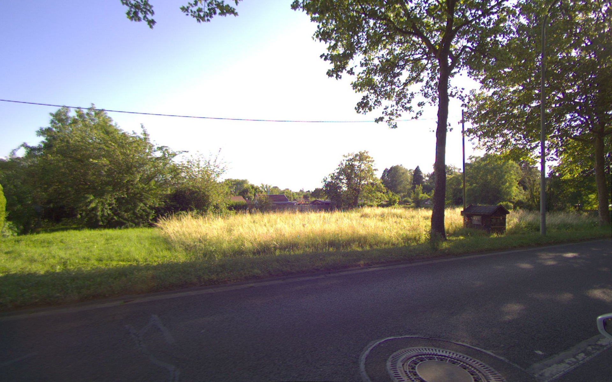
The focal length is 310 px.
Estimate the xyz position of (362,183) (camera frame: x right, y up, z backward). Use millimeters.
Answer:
(9508, 1720, -54634)

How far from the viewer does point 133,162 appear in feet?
82.0

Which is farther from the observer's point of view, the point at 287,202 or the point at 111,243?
the point at 287,202

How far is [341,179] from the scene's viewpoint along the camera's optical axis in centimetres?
5403

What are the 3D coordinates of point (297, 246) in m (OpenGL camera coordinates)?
(-0.52, -2.49, -15.39)

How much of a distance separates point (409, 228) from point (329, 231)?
5670 millimetres

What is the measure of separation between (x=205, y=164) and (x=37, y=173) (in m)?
13.9

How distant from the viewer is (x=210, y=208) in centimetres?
3328

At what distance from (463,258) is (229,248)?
9.84 metres

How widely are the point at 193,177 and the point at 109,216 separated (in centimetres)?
825

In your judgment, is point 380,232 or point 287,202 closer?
point 380,232

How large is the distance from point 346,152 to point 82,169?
4497cm

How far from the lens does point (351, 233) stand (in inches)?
689

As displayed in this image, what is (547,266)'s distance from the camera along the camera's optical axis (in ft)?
22.5

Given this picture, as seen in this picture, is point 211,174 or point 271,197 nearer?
point 211,174

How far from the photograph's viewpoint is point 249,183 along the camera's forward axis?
59049 mm

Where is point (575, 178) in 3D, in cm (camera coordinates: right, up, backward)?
(3774, 203, -4434)

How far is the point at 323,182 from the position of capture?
55204mm

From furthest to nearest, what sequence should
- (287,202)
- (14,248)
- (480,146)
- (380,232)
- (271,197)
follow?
(287,202)
(271,197)
(480,146)
(380,232)
(14,248)

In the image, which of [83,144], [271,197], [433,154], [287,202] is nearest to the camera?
[433,154]

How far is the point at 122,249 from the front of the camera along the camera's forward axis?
45.1 ft

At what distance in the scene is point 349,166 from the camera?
57242 millimetres

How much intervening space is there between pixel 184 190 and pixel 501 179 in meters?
73.5
